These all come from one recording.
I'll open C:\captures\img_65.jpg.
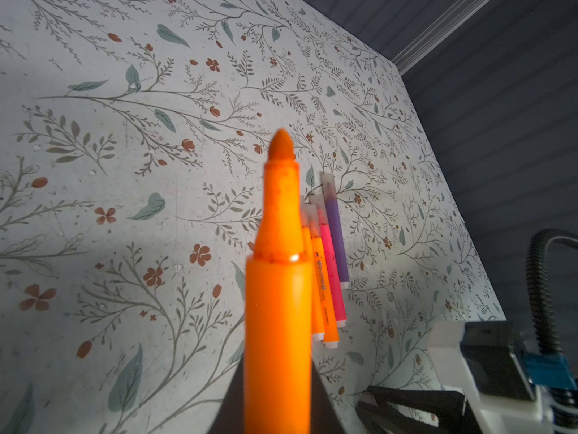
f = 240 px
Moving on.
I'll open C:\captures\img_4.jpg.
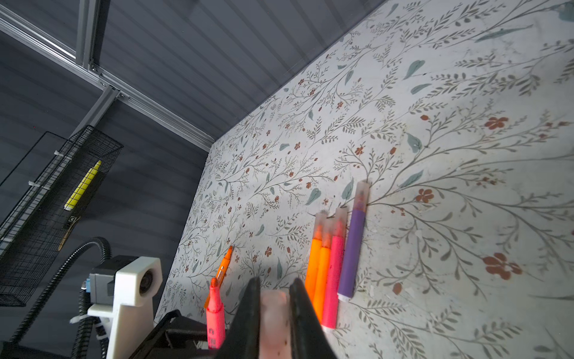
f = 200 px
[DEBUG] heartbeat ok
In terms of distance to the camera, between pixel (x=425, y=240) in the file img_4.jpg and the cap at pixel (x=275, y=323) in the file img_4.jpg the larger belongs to pixel (x=425, y=240) in the file img_4.jpg.
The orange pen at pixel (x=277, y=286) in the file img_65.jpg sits 4.9 cm from the camera.
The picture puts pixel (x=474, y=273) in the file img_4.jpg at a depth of 16.5 cm.
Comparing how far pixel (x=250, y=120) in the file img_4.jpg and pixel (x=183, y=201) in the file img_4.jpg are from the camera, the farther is pixel (x=183, y=201) in the file img_4.jpg.
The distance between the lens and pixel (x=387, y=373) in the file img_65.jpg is 27.4 cm.
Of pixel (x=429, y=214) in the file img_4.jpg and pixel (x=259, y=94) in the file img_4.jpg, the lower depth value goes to pixel (x=429, y=214) in the file img_4.jpg.
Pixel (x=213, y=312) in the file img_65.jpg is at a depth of 17.9 cm.
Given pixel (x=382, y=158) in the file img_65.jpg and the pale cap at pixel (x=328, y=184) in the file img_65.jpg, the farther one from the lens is pixel (x=382, y=158) in the file img_65.jpg.
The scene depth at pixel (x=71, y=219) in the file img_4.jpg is 44.4 cm.
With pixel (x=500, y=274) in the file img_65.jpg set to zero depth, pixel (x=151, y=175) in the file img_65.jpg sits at -42.9 cm.
